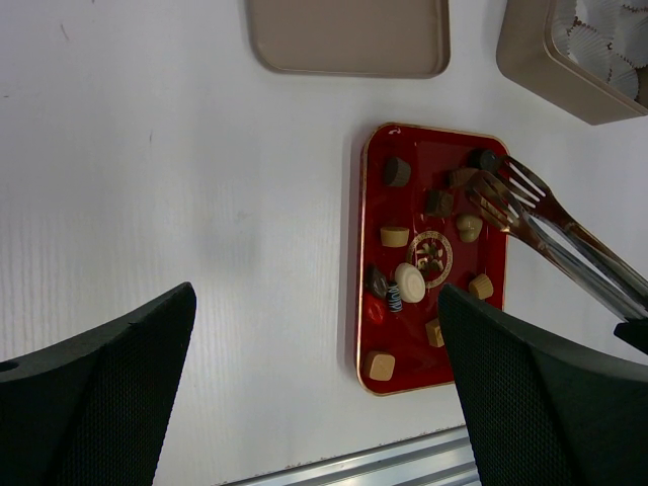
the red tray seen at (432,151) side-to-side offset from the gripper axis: Right 10.7 centimetres.
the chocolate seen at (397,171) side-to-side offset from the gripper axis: Right 6.6 centimetres.
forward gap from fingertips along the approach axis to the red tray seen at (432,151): 22.4 centimetres.
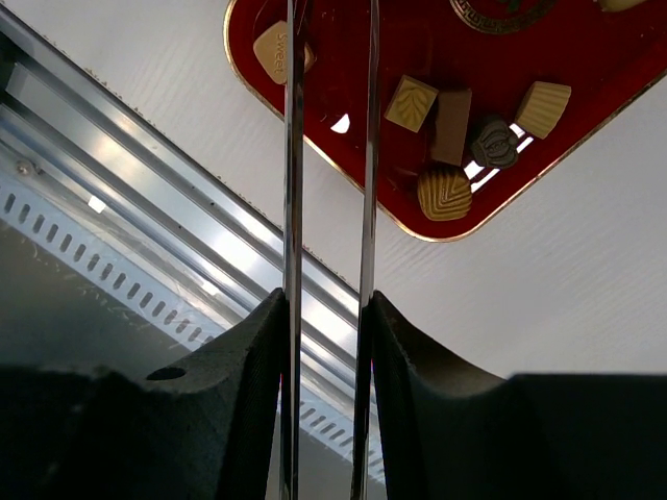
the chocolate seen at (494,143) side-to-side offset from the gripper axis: Right 8.2 centimetres.
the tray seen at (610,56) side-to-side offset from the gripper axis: Right 13.2 centimetres.
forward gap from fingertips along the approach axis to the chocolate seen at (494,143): 8.8 centimetres.
